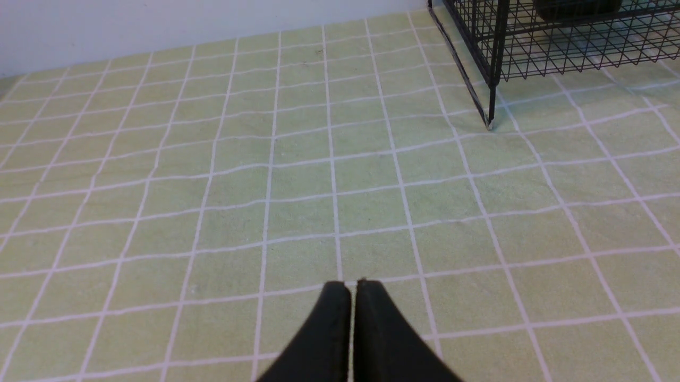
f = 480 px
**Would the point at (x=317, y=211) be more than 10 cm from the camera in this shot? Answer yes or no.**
Yes.

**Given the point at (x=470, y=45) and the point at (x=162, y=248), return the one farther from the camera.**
The point at (x=470, y=45).

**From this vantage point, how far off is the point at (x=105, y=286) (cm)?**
30.4 cm.

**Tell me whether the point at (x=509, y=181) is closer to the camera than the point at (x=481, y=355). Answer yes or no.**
No.

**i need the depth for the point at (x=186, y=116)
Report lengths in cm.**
44.4 cm.

